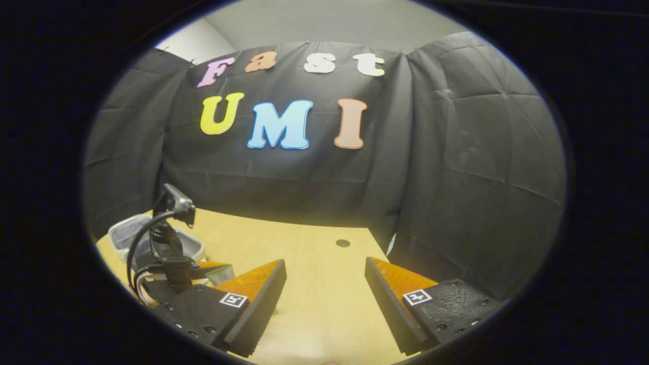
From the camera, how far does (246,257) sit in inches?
16.61

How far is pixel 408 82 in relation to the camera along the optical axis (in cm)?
68.1

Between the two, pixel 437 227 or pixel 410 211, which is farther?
pixel 410 211

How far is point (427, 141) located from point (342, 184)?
19.50 inches

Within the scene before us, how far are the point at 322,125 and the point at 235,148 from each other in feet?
1.600

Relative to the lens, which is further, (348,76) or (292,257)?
(348,76)

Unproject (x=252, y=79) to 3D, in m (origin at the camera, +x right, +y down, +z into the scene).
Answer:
(-0.441, -0.734, 0.692)

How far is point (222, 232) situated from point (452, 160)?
980 millimetres

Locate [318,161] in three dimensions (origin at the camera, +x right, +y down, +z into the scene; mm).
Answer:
(-37, -141, 781)

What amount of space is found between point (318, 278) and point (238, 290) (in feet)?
1.179

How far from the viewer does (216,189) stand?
2.590 ft

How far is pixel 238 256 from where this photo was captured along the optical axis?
1.355 ft

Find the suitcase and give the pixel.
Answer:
[124, 230]

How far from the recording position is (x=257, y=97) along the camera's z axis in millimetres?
716

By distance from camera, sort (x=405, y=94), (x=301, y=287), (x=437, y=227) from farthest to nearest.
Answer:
1. (x=405, y=94)
2. (x=437, y=227)
3. (x=301, y=287)

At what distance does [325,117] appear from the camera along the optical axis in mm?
745

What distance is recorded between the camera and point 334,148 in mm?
771

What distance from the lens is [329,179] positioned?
795mm
